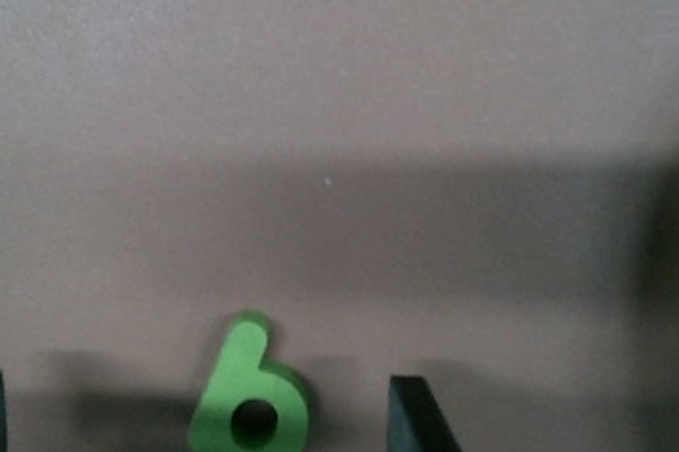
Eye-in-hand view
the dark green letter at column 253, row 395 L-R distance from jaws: Right 1.1 centimeters
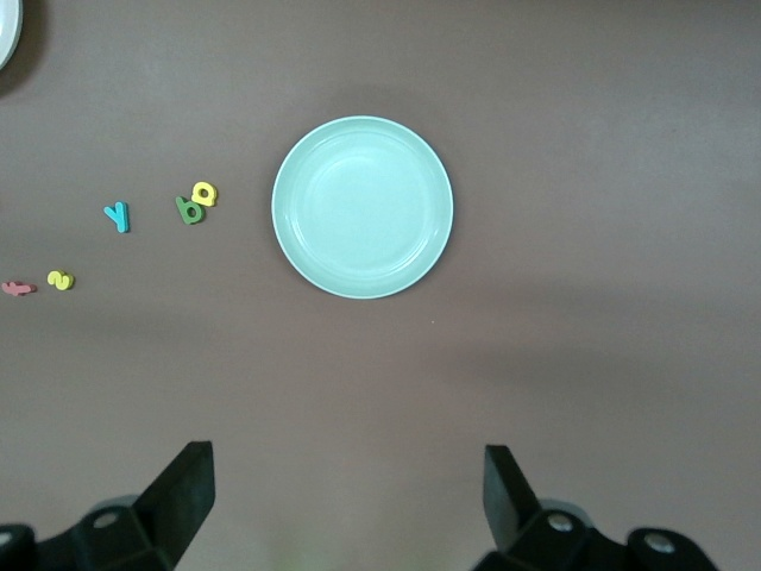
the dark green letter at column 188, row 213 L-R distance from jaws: Left 21.0 centimeters
